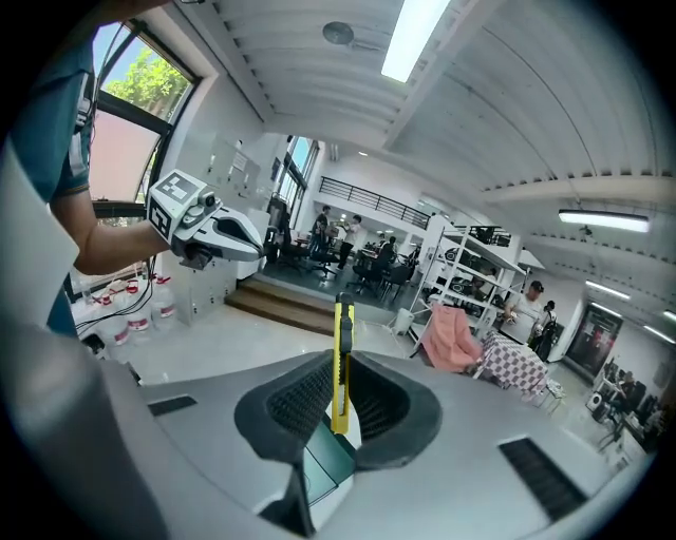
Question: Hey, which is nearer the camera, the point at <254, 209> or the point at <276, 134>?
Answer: The point at <254, 209>

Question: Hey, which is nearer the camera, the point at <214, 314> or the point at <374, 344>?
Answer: The point at <214, 314>

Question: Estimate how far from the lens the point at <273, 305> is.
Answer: 326 centimetres

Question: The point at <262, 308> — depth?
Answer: 302 centimetres

